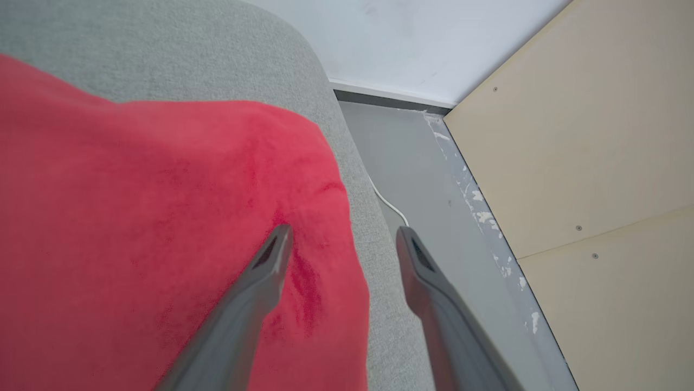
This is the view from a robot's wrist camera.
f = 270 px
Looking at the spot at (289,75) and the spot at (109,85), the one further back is the spot at (289,75).
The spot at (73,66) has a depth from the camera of 174 mm.
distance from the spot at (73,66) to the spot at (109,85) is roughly 27 mm
